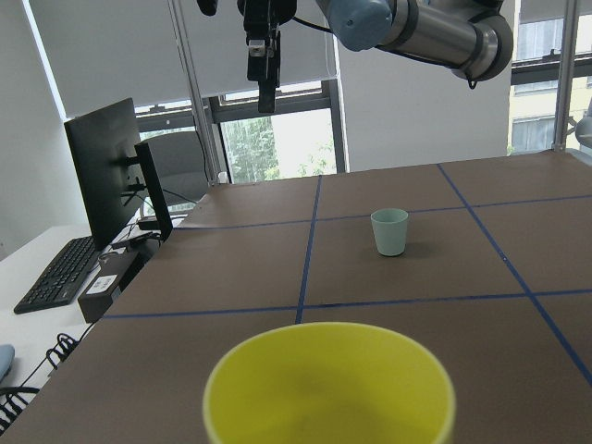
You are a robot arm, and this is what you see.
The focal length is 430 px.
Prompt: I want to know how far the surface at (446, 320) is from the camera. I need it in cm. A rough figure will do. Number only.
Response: 70

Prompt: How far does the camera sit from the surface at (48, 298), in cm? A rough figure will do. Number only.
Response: 113

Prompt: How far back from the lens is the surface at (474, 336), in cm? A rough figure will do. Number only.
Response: 66

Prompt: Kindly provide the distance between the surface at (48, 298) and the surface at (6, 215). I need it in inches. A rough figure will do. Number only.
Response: 55

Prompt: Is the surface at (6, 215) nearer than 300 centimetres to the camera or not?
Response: yes

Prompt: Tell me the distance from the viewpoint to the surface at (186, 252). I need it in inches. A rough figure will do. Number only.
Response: 42

